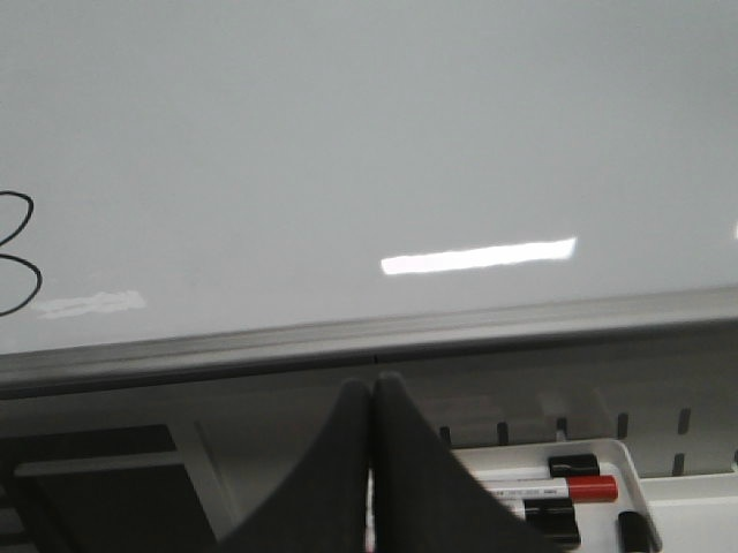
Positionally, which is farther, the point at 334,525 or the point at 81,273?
the point at 81,273

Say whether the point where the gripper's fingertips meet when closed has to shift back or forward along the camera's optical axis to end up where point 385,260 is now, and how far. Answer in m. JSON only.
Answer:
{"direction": "forward", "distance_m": 0.198}

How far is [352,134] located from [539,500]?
0.860ft

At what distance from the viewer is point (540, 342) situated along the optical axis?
0.305 m

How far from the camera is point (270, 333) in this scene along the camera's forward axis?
32.1cm

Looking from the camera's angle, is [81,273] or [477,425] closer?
[81,273]

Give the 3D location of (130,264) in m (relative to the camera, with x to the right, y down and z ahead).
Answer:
(-0.143, 0.000, 0.334)

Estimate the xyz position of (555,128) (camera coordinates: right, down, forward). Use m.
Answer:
(0.098, -0.074, 0.307)

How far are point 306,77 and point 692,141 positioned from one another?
0.212m

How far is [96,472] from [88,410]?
0.306 feet

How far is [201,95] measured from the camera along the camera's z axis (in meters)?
0.333

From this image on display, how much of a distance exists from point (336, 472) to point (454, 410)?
1.039 feet

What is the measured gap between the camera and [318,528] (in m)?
0.065

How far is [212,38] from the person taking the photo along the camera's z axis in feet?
1.092

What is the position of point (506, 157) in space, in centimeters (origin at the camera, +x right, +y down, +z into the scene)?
(7.3, -5.9, 31.0)

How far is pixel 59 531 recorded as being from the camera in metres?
0.463

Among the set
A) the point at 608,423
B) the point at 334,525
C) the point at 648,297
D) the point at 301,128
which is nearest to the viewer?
the point at 334,525

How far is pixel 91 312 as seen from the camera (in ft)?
1.101

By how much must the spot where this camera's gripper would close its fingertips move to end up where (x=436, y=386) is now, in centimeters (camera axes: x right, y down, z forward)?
(3.9, 4.5, 23.7)

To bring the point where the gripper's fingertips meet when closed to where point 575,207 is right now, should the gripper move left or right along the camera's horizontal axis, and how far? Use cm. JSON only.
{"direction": "right", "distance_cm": 10.8}

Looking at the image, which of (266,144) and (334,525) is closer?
(334,525)

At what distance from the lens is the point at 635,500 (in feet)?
1.205

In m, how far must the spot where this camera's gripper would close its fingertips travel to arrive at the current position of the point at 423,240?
0.203

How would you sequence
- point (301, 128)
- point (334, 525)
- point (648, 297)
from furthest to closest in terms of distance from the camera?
point (301, 128) > point (648, 297) > point (334, 525)

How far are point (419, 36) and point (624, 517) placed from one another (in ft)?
1.030

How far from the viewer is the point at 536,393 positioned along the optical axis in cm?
37.0

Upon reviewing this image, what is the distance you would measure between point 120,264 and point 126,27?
0.465 ft
